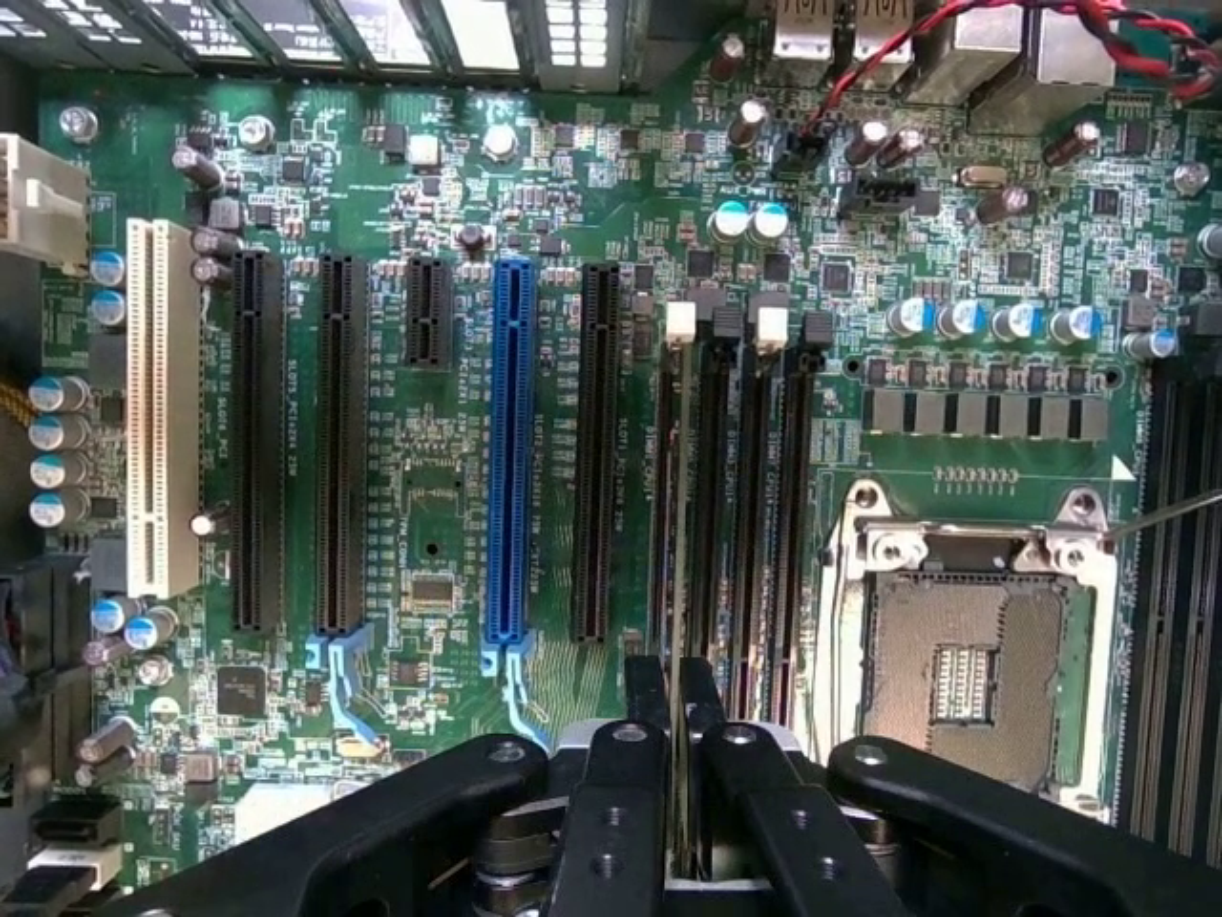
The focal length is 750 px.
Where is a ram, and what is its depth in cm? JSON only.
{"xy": [680, 505], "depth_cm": 18.6}
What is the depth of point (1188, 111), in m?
0.185
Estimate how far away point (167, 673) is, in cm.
18.6
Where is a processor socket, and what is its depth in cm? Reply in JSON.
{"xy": [965, 660], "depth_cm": 19.0}
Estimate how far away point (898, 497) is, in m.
0.188
